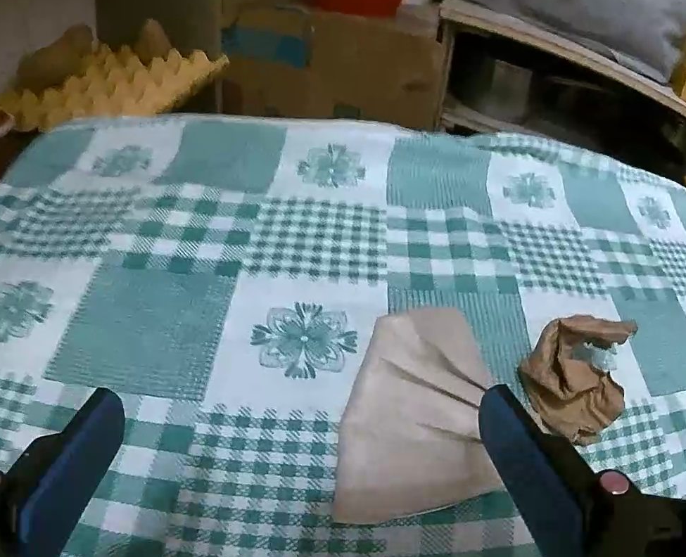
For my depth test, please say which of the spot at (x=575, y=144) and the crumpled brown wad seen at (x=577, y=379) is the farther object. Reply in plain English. The spot at (x=575, y=144) is deeper.
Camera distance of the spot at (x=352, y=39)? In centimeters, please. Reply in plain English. 57.2 cm.
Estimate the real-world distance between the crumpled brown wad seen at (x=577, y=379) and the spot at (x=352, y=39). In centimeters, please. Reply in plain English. Around 56.8 cm, point to point.
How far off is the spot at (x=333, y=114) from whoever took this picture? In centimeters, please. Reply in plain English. About 65.6 cm from the camera.
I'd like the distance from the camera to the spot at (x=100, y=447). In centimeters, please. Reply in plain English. 8.8 cm from the camera.
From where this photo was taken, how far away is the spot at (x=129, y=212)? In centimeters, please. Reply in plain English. Approximately 25.1 cm.
